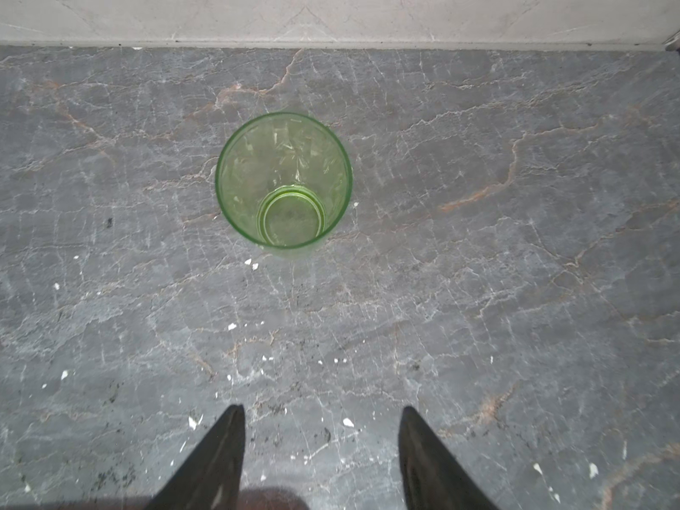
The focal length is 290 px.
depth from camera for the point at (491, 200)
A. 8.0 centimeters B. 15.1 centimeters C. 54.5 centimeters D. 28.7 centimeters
D. 28.7 centimeters
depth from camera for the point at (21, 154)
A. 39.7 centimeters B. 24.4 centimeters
B. 24.4 centimeters
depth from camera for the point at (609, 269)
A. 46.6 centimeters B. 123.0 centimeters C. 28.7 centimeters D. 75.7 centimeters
C. 28.7 centimeters
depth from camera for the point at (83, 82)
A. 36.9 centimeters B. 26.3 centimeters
B. 26.3 centimeters
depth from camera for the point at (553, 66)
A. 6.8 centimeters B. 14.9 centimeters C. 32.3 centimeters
C. 32.3 centimeters
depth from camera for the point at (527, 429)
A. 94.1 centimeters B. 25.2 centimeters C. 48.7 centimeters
B. 25.2 centimeters
